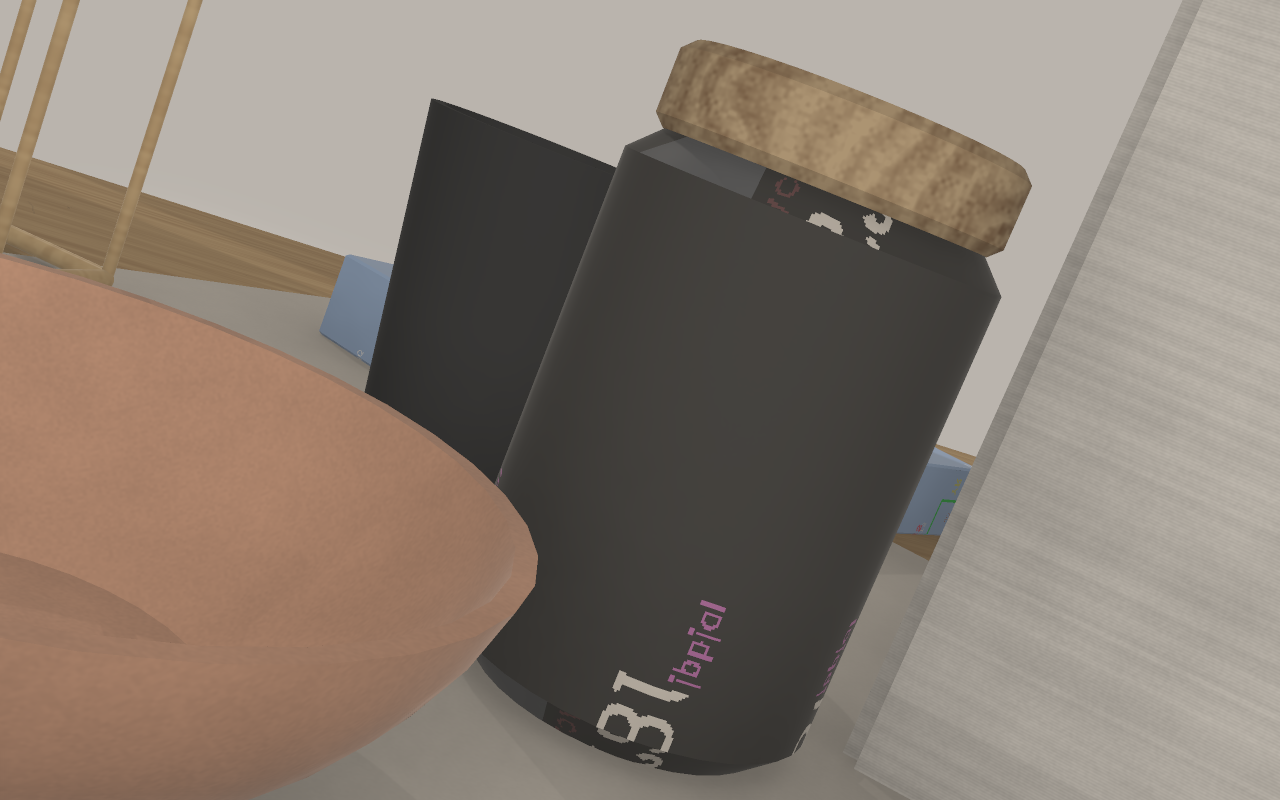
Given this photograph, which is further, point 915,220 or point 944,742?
point 944,742

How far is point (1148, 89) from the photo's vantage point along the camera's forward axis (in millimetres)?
236

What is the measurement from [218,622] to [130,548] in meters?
0.020

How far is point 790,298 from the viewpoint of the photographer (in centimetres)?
20.1

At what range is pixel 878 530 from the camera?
0.722 ft

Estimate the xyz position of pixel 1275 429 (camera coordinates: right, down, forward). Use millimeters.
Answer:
(104, 5, 226)

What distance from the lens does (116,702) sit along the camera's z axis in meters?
0.112

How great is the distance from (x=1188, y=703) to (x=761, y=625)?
0.078 m

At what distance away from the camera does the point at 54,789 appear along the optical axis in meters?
0.119

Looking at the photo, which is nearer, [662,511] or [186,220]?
[662,511]

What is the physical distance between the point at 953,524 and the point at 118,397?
144 millimetres

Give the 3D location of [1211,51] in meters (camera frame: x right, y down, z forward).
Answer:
(0.094, -0.057, 0.228)

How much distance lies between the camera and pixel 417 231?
0.306 metres

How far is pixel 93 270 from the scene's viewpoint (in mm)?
366

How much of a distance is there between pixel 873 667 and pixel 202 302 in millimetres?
221

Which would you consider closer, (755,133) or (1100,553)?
(755,133)

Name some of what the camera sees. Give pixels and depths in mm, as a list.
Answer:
- jar (742, 407): 204 mm

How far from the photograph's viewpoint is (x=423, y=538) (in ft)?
0.636
